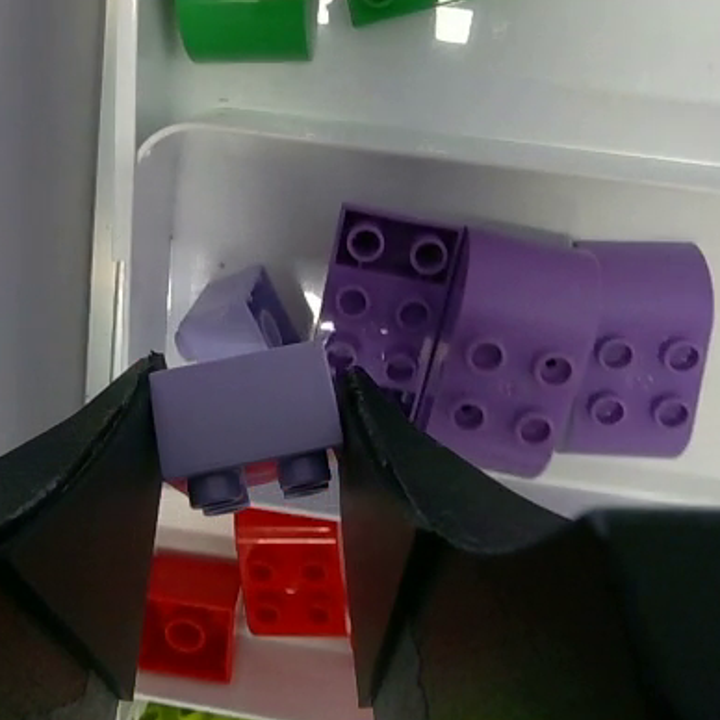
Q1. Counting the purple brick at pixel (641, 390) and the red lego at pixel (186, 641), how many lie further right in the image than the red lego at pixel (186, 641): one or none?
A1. one

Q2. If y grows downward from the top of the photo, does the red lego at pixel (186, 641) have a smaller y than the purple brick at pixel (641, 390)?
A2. no

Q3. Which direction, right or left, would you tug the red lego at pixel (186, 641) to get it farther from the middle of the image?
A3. left

